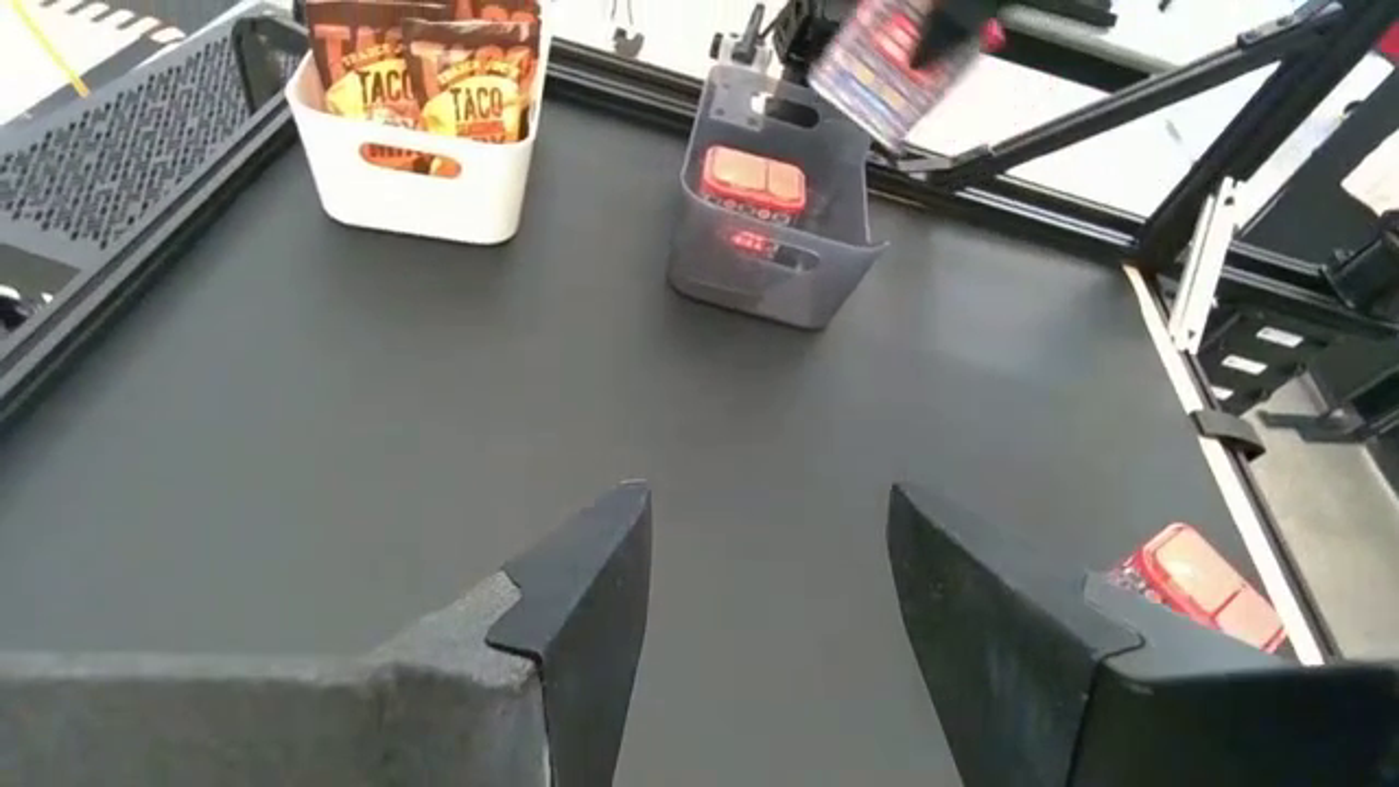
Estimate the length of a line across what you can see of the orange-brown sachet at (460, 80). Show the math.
Actual size ≈ 7.0 cm
Edges: (414, 80), (532, 80)
Size in pixels = 532 - 414 = 118 px
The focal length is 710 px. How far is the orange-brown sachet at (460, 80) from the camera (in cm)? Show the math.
Distance = focal length · actual size / size in pixels = 710 · 7.0 / 118 = 42.1 cm
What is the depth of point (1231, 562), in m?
0.465
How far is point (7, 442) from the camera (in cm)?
32.0
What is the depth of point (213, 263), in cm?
41.0
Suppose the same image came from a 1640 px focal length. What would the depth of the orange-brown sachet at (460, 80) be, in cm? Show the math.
Distance = focal length · actual size / size in pixels = 1640 · 7.0 / 118 = 97.3 cm
